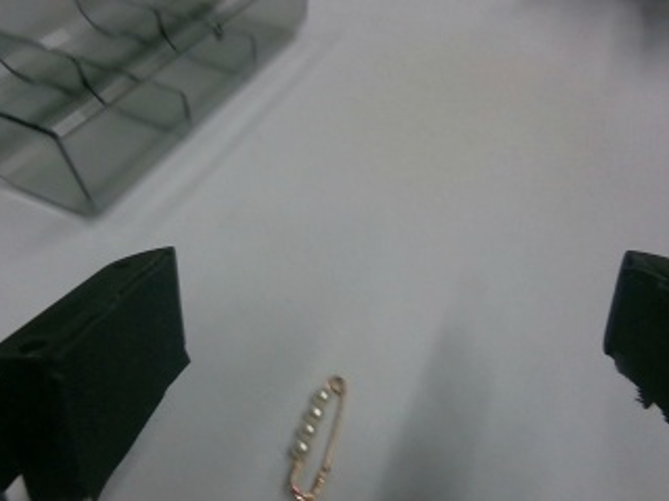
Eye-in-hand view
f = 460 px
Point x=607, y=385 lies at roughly 15.5 centimeters from the camera.
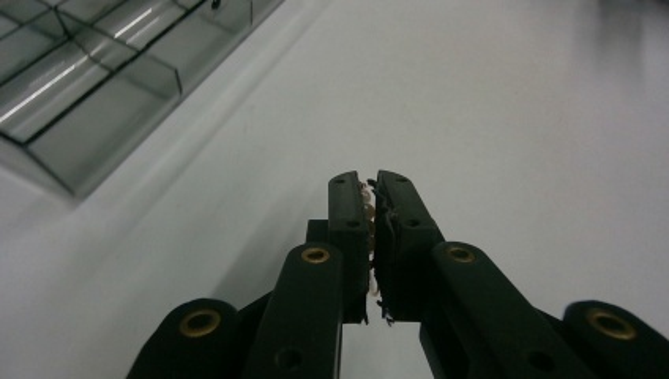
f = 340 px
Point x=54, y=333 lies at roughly 11.6 centimeters from the camera.
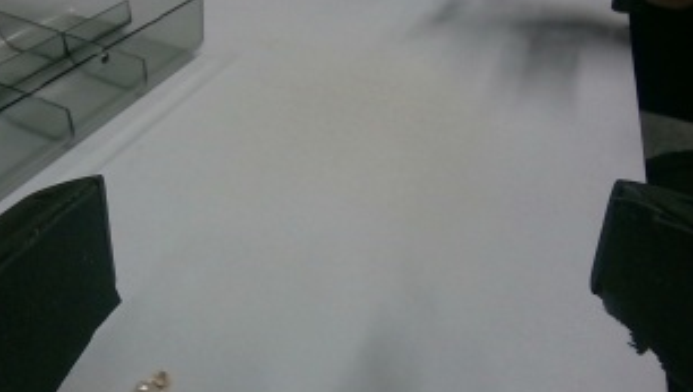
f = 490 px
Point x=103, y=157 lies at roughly 24.7 centimeters from the camera.
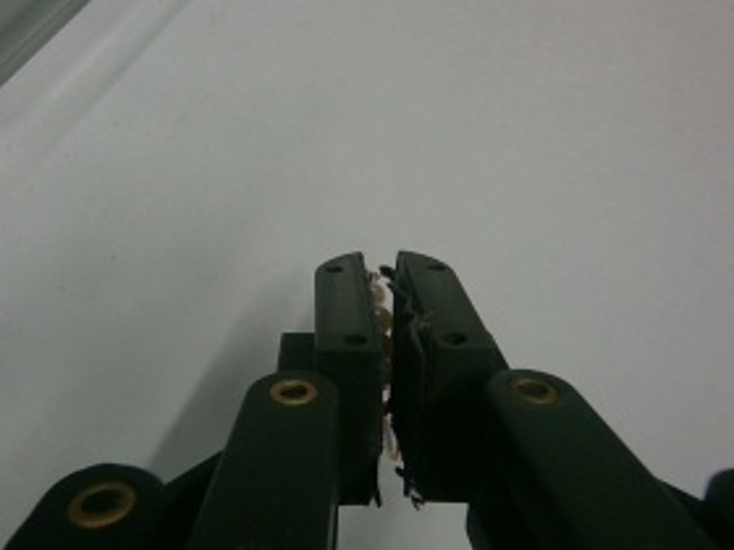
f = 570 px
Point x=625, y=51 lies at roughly 20.3 centimeters from the camera.
